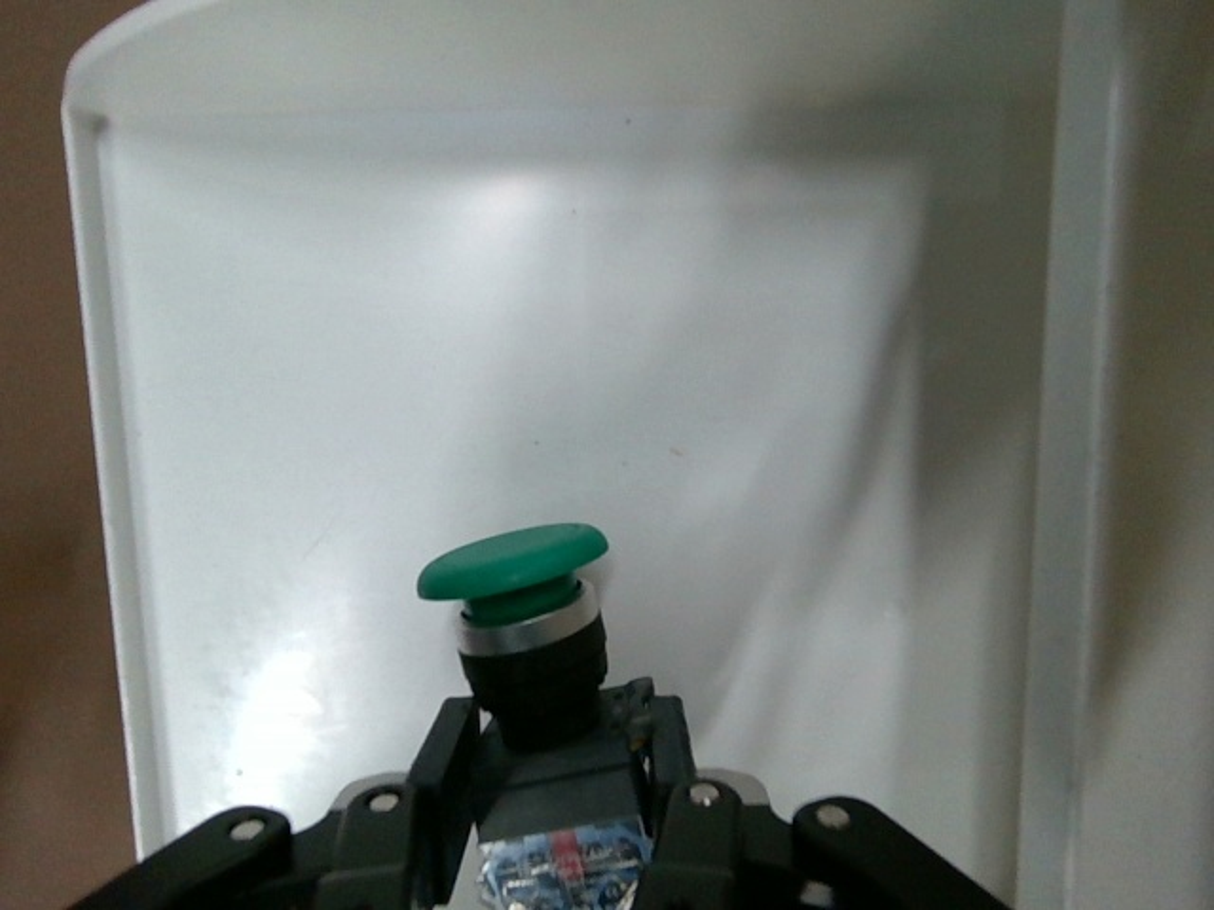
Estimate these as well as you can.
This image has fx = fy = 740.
1. How long is the button at its longest point in inches?
1.4 inches
2. I want to know how far the button is from the camera. (in inches)
5.5 inches
